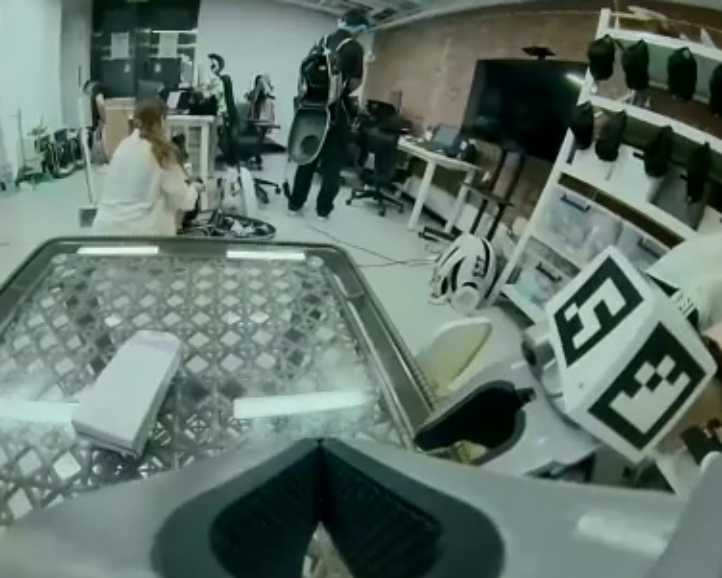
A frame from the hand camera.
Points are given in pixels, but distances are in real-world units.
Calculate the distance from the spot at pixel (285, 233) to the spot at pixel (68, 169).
285.8 centimetres.
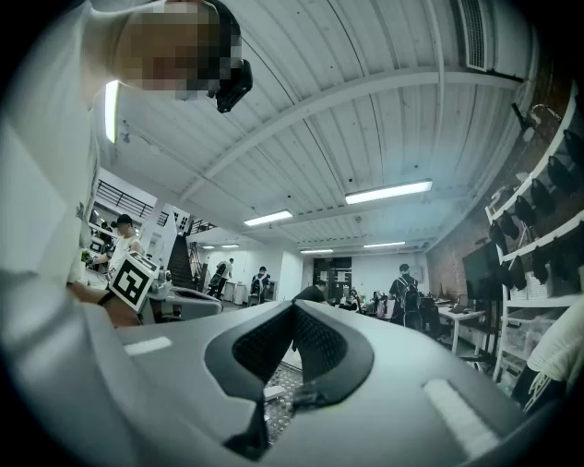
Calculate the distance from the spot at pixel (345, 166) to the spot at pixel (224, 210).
303.9 centimetres.
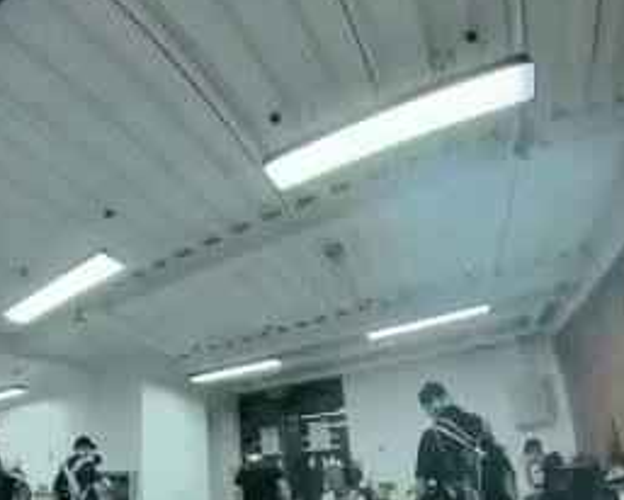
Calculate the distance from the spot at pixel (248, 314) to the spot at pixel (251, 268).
89.8 centimetres.
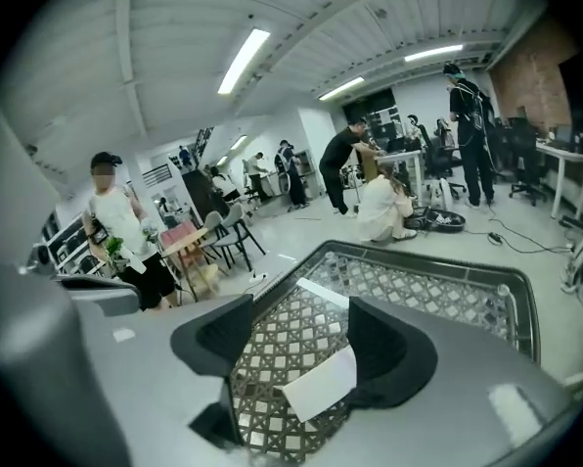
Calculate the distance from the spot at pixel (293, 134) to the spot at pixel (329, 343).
414.2 centimetres.
